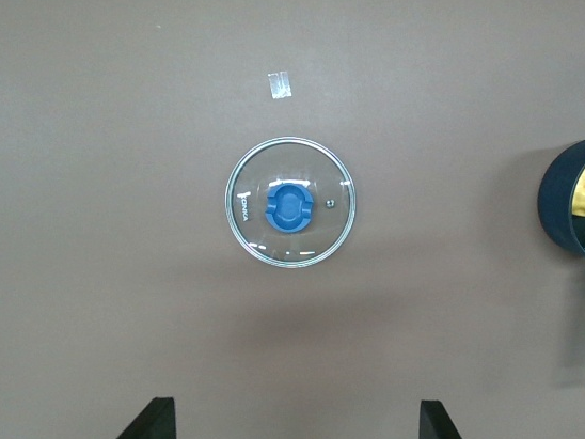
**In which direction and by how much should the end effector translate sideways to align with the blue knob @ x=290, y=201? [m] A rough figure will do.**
left: 0.03 m

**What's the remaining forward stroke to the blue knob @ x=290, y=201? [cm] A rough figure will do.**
34 cm

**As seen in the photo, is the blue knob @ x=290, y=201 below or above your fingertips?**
above

